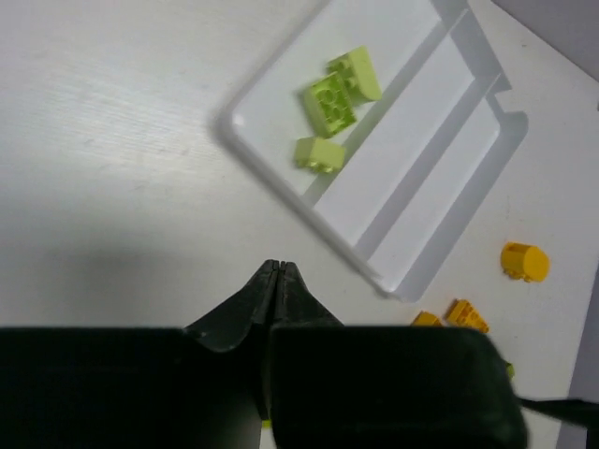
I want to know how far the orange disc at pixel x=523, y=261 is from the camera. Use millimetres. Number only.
461
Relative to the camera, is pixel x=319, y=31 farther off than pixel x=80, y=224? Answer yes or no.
Yes.
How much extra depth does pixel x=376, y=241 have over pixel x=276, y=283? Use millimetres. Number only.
269
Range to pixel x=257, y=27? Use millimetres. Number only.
296
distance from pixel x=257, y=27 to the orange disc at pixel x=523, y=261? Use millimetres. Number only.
415
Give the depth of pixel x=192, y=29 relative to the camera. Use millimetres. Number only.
273
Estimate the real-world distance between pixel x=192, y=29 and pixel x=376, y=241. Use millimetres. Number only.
255
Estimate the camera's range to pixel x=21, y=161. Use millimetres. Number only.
238
